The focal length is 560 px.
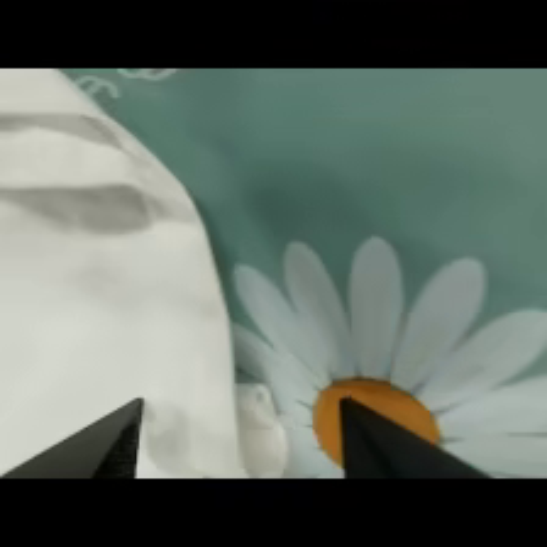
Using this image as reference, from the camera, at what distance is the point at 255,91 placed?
14.1cm

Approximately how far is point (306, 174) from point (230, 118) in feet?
0.081

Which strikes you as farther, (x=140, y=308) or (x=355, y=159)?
(x=140, y=308)

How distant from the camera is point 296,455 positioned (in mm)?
187

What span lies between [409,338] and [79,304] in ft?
0.370

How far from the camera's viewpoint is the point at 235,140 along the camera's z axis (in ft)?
0.486

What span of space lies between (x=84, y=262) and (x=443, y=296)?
0.114m

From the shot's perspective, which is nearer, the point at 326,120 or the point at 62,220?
the point at 326,120

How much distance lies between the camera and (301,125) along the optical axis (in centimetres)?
13.9

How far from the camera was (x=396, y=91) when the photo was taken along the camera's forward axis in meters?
0.128

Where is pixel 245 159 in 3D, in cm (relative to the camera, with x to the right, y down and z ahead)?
(0.2, -3.9, 14.9)

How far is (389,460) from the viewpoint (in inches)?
6.00

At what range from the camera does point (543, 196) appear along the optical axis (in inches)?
4.90

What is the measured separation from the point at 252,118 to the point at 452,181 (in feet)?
0.170

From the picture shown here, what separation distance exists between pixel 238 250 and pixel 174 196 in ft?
0.079

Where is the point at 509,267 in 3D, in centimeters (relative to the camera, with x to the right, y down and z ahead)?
(6.4, -0.9, 13.3)

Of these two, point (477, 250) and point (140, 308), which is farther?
point (140, 308)

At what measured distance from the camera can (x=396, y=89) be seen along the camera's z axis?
0.127 m

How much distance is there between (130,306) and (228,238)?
0.047 metres

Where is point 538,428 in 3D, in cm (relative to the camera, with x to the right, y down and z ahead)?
(7.8, 3.2, 14.6)

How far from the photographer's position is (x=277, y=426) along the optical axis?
185 millimetres
